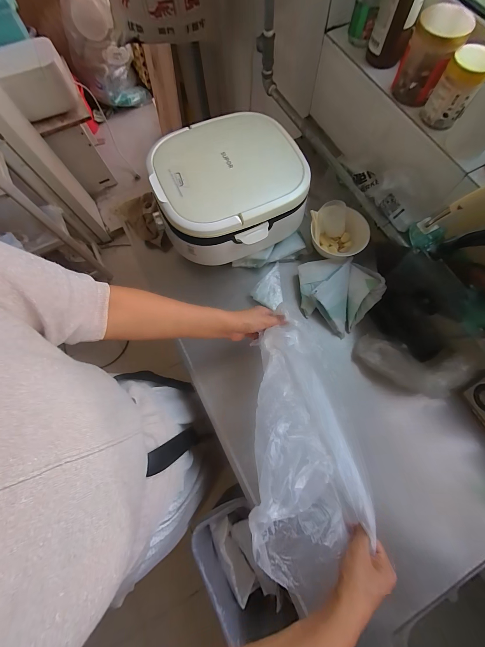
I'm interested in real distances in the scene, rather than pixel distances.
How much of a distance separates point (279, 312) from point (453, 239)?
1.019ft

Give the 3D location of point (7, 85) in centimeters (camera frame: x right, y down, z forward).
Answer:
(-100.5, -102.7, 114.5)

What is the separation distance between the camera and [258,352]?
0.662 meters

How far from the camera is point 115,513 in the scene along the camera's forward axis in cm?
21.9

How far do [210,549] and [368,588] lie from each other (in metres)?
0.420

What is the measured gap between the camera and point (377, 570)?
33.8 centimetres

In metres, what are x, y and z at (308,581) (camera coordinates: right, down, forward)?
(0.088, 0.338, 0.349)

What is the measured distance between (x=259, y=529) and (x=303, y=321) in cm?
31.3

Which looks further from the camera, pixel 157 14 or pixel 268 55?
pixel 157 14

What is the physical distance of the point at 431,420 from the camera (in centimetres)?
58.6

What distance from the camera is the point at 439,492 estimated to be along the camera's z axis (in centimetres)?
53.1

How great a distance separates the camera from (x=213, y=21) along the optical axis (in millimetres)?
755

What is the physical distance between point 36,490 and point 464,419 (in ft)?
2.434

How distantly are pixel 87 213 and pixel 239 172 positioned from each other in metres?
1.261

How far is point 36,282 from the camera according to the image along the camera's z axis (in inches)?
10.44

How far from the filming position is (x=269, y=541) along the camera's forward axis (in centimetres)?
34.4

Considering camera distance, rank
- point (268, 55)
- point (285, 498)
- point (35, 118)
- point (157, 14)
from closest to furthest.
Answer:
point (285, 498), point (268, 55), point (157, 14), point (35, 118)

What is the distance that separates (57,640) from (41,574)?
4.0 cm

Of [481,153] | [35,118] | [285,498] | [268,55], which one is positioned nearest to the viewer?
[285,498]

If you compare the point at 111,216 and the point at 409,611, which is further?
the point at 111,216

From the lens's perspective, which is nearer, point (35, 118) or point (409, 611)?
point (409, 611)

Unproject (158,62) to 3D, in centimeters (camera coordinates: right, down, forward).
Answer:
(-37.6, -118.6, 117.3)

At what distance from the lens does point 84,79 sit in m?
1.755
